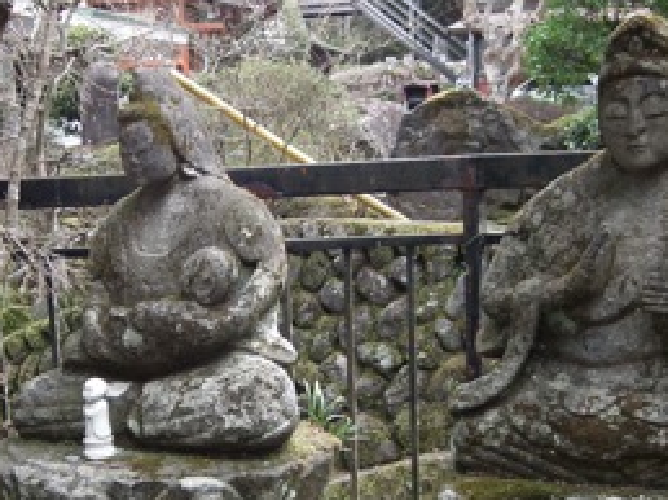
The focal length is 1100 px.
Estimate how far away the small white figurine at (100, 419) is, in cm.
261.3
